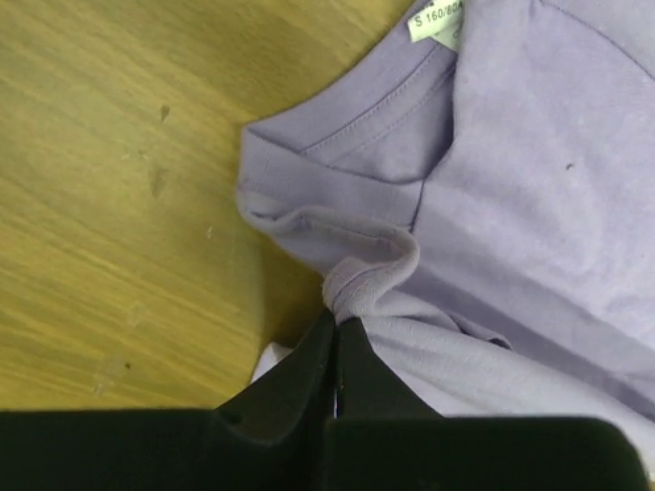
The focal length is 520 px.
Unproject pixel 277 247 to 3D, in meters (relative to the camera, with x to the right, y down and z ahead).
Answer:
(-0.020, 0.001, 0.212)

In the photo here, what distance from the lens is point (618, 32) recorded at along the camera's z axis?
0.189 meters

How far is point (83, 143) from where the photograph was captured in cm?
18.5

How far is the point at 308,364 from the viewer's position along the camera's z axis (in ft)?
0.325

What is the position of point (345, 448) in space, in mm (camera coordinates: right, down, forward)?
(1, 13, 32)

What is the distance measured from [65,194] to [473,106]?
0.498 feet

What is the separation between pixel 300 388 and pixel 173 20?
0.136 m

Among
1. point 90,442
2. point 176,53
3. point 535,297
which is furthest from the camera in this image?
point 535,297

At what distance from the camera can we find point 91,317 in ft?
0.708

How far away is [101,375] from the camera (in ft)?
0.750

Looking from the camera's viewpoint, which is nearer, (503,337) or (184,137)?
(184,137)

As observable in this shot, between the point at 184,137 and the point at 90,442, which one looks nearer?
the point at 90,442

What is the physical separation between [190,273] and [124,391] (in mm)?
67

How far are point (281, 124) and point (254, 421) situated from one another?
0.443 feet

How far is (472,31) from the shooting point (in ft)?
0.577

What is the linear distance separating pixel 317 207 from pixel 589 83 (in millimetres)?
117

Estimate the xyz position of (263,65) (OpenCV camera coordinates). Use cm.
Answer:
(-2.2, -6.2, 18.1)

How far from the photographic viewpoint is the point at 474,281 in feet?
0.754

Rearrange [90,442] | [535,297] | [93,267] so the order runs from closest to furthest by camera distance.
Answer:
[90,442] < [93,267] < [535,297]

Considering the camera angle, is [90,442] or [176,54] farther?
[176,54]

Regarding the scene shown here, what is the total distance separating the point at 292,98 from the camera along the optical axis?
0.187 m

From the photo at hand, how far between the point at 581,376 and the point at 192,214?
21.2 centimetres

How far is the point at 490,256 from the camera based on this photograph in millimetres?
223
